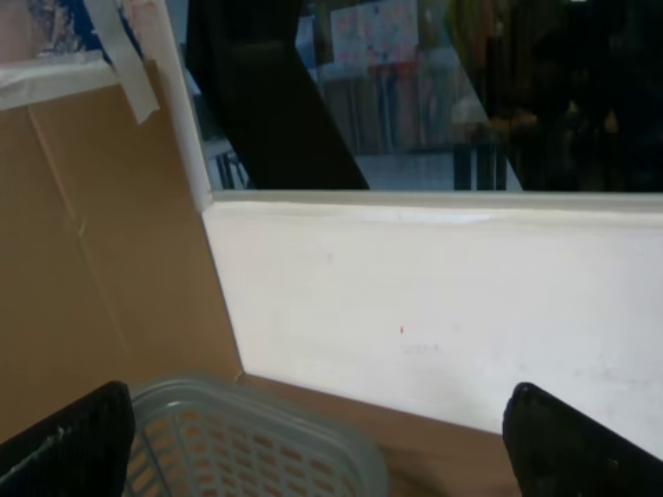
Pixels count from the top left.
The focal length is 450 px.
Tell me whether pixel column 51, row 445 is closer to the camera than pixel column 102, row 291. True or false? True
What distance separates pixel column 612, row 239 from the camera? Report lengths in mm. 522mm
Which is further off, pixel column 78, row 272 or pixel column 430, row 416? Pixel column 430, row 416
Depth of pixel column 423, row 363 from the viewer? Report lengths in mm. 713mm
